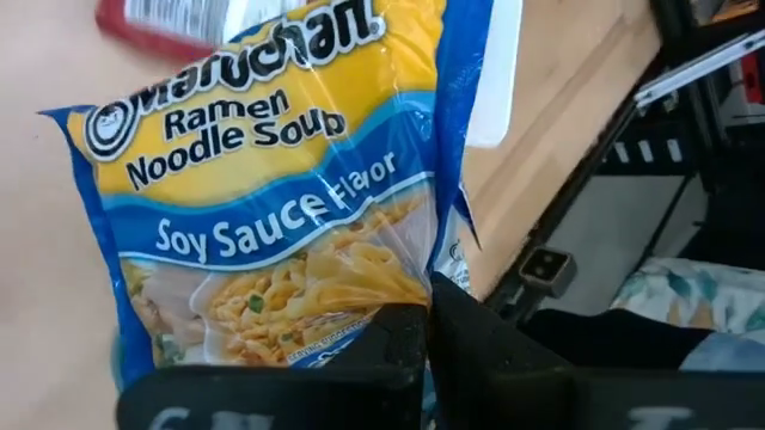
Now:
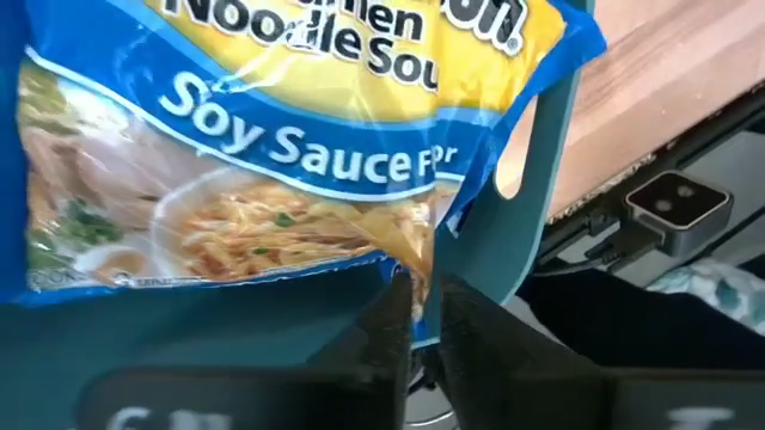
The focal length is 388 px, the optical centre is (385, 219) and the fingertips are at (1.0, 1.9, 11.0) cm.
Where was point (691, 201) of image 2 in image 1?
[552, 264]
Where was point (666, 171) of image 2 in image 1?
[536, 247]
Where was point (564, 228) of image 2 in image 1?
[492, 302]
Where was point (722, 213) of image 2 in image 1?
[569, 268]
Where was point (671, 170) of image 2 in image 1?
[538, 246]
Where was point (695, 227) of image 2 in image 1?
[556, 281]
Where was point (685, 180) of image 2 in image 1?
[546, 252]
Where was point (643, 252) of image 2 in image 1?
[539, 302]
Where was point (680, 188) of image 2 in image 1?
[545, 257]
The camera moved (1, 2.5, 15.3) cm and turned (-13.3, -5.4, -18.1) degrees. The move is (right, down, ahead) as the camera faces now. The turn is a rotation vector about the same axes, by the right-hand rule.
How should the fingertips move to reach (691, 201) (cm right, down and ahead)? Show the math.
In image 1: (552, 264)
Lens distortion: small
With the camera's turn undone = (552, 264) rotated by (13.3, 5.4, 18.1) degrees = (585, 232)
Parallax in x = 585 − 691 = -106 px
Pixels from centre = 585 − 385 = 200 px
Depth = (focal length × move right − pixels from centre × move ahead) ÷ parallax = (388 × 1 − 200 × 15.3) ÷ (-106) = (388 − 3060) ÷ (-106) = -2672 ÷ (-106) = 25.2 cm
Right of the camera ≈ 20.1 cm
Down from the camera ≈ -1.2 cm
From the fingertips = (right, down, depth) − fingertips = (20.1, -1.2, 25.2) − (1.0, 1.9, 11.0) = (19.1, -3.1, 14.2) cm
Is that point where the fingertips would close? no
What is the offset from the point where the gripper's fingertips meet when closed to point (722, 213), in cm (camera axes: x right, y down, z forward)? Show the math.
In image 1: (569, 268)
Lens distortion: small
With the camera's turn undone = (569, 268) rotated by (13.3, 5.4, 18.1) degrees = (600, 241)
Parallax in x = 600 − 722 = -122 px
Pixels from centre = 600 − 385 = 215 px
Depth = (focal length × move right − pixels from centre × move ahead) ÷ parallax = (388 × 1 − 215 × 15.3) ÷ (-122) = (388 − 3289.5) ÷ (-122) = -2901.5 ÷ (-122) = 23.8 cm
Right of the camera ≈ 20.9 cm
Down from the camera ≈ -0.4 cm
From the fingertips = (right, down, depth) − fingertips = (20.9, -0.4, 23.8) − (1.0, 1.9, 11.0) = (19.9, -2.3, 12.8) cm
Is that point where the fingertips would close? no
